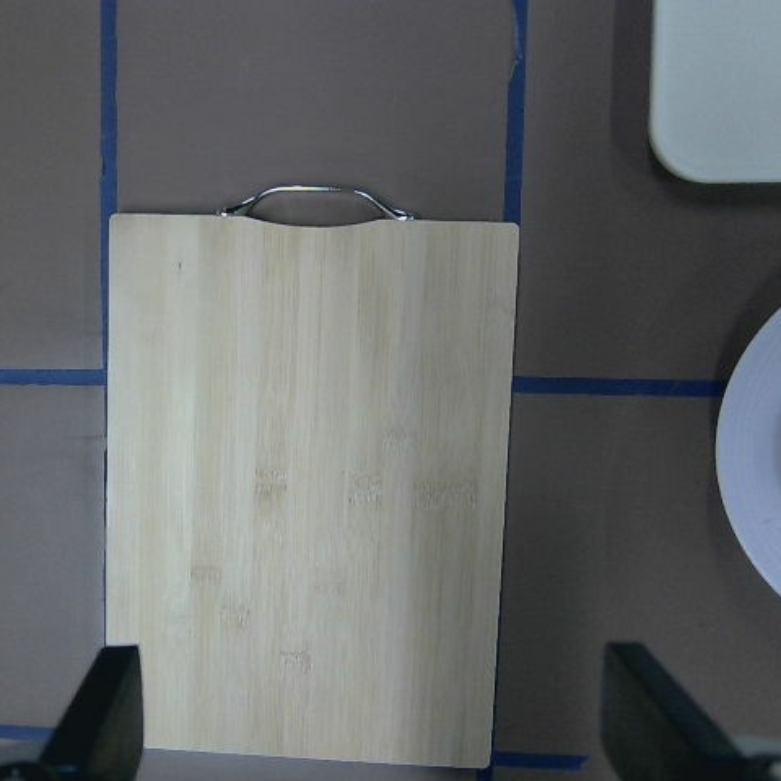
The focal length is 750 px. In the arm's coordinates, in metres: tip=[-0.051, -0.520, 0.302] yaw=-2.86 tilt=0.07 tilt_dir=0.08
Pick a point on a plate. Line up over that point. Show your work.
Plate: at (770, 418)
Spot straight below the gripper: (360, 443)
Gap right in the picture ≈ 0.231 m
Gap up in the picture ≈ 0.018 m
Picture right, in the arm's axes = (cos(yaw), sin(yaw)) = (cos(-2.86), sin(-2.86)) = (-0.961, -0.278)
Picture up, in the arm's axes = (-sin(yaw), cos(yaw)) = (0.278, -0.961)
Move = gap right * picture right + gap up * picture up = 0.231 * (-0.961, -0.278) + 0.018 * (0.278, -0.961) = (-0.217, -0.082) m
Target = tip + move = (-0.051, -0.520) + (-0.217, -0.082) = (-0.268, -0.602) m
Distance to move = sqrt((-0.217)^2 + (-0.082)^2) = 0.232 m
Already lined up (within 0.02 m)? 0.232 >= 0.02, so no
